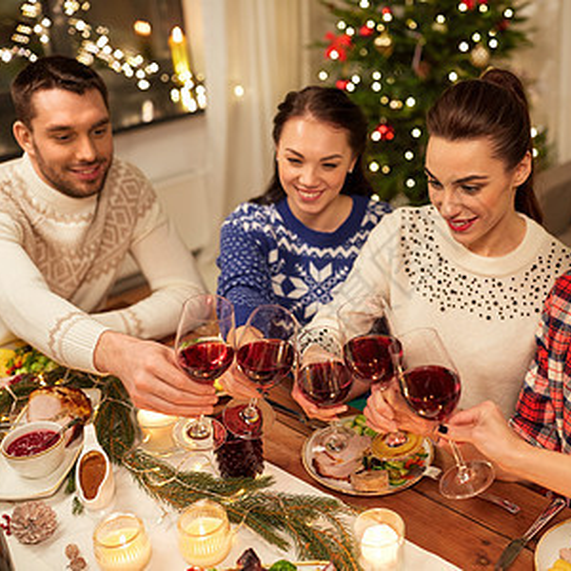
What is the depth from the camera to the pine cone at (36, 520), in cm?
121.9
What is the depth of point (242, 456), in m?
1.330
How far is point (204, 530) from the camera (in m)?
1.133
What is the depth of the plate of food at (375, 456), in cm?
137.8
